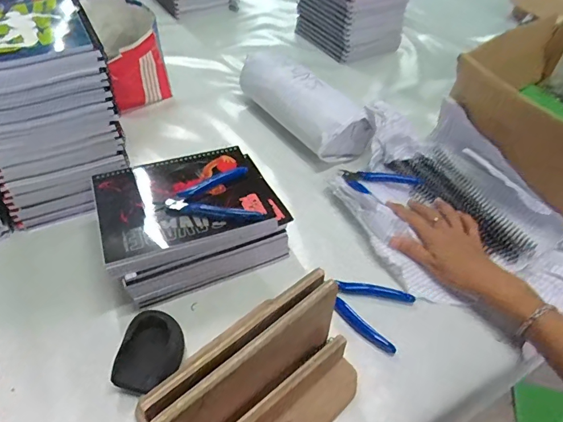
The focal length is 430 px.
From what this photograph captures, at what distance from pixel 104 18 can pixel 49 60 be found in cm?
39.7

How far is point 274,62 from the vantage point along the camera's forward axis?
720 millimetres

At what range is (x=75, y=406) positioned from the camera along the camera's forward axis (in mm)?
417

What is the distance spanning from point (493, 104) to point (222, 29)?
66.4cm

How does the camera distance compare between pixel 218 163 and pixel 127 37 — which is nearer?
pixel 218 163

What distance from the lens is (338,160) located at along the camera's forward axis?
0.681 meters

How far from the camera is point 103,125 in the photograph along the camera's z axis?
0.522m

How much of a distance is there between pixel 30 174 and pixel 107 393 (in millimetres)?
284

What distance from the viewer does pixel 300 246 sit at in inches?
23.47

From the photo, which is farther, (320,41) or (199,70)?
(320,41)

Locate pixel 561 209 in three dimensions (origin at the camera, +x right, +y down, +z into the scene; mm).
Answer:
(346, -2, 554)

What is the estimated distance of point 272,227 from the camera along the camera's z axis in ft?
1.683

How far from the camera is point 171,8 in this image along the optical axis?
1010mm

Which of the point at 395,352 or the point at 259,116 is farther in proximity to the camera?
the point at 259,116

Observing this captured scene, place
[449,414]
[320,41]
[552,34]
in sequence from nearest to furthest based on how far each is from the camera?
1. [449,414]
2. [552,34]
3. [320,41]

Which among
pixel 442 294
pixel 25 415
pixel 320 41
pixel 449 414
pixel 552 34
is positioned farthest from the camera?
pixel 320 41

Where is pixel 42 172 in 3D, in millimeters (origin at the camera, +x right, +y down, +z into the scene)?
(-303, -49, 524)

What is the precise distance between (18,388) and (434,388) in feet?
1.406

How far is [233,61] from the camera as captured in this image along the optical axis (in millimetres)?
909

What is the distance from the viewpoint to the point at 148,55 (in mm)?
697

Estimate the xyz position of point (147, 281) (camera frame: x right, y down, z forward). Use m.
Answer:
(-0.151, 0.079, 0.470)

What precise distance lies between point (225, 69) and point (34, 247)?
52.8cm

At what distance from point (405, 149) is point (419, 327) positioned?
0.276m
